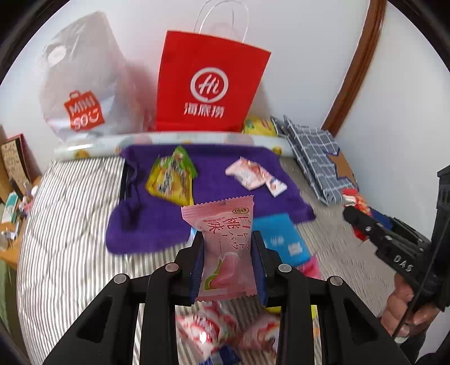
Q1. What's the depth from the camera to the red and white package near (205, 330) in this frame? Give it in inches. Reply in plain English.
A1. Relative to the camera, the red and white package near (205, 330) sits at a depth of 5.7 inches.

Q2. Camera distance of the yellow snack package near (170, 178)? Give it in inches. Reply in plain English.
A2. The yellow snack package near (170, 178) appears at a camera distance of 10.0 inches.

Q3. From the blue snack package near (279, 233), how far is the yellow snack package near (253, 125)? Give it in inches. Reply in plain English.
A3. The Euclidean distance from the blue snack package near (279, 233) to the yellow snack package near (253, 125) measures 14.2 inches.

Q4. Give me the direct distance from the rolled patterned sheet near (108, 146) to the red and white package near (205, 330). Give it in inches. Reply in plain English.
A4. Going straight from the rolled patterned sheet near (108, 146) to the red and white package near (205, 330) covers 14.5 inches.

